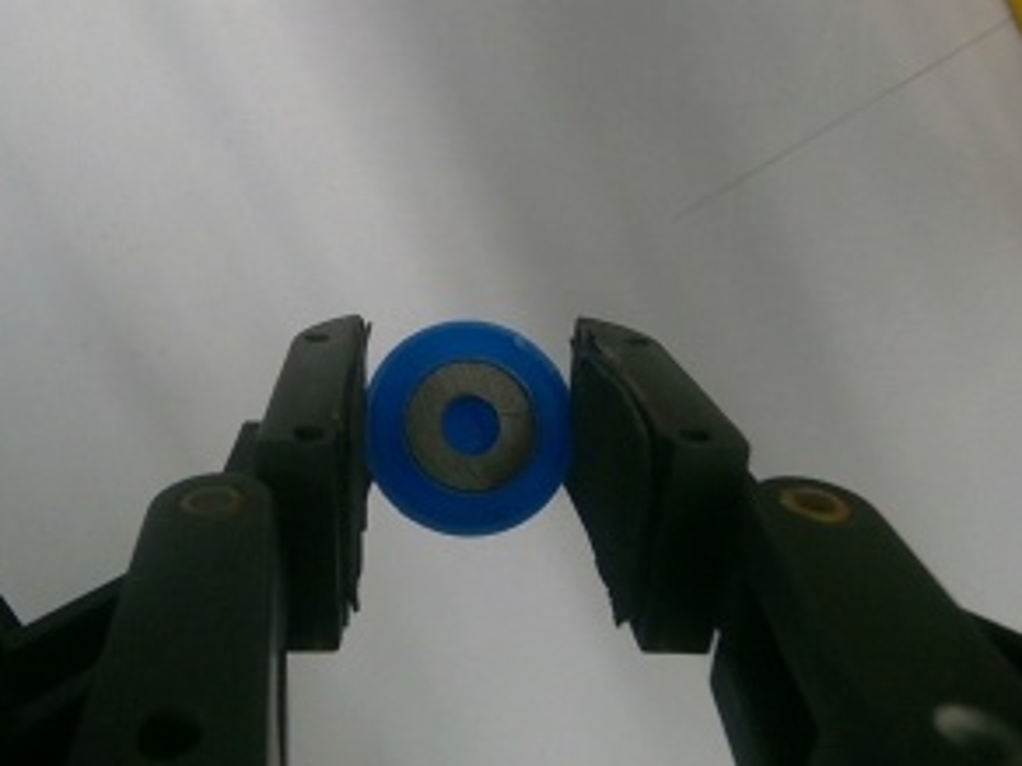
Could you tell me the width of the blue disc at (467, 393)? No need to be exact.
~2 cm
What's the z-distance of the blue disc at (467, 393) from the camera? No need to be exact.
~9 cm
